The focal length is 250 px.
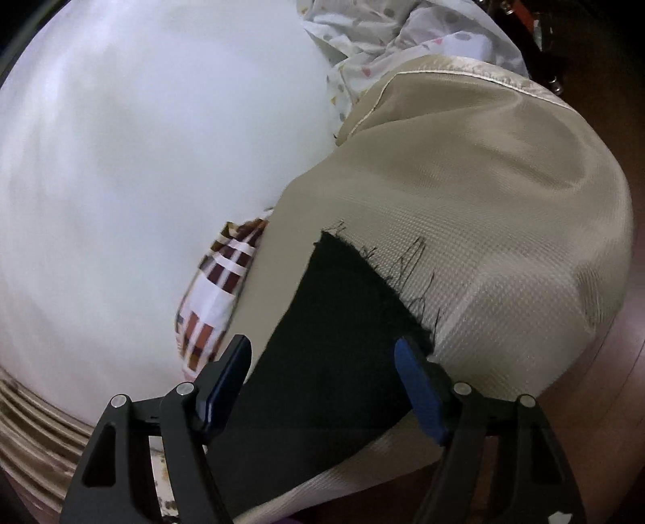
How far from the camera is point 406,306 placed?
0.153 metres

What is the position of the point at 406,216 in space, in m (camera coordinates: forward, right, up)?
(0.184, 0.067, 0.045)

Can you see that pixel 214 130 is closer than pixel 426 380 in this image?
No

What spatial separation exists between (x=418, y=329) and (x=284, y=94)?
75.1 centimetres

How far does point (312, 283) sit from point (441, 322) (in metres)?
0.163

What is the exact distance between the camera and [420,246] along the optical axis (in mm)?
160

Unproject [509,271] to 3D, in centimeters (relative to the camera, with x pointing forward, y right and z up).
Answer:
(10.5, 10.0, 0.1)

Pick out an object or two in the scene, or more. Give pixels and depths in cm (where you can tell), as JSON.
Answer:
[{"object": "frayed hem", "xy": [403, 258], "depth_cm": 17.0}, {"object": "pant leg", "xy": [343, 306]}, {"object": "beige cover", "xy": [483, 201]}]

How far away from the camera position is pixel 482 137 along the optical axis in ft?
0.659

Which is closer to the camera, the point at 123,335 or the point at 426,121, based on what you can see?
the point at 426,121

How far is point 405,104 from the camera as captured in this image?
297mm

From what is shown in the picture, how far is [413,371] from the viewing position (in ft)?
0.298

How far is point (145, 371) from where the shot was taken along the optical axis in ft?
2.612

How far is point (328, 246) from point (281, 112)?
23.21 inches

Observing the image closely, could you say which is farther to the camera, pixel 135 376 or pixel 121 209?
pixel 135 376

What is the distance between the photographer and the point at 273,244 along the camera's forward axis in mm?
508

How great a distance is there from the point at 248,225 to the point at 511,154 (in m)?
0.618

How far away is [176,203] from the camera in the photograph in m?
0.635
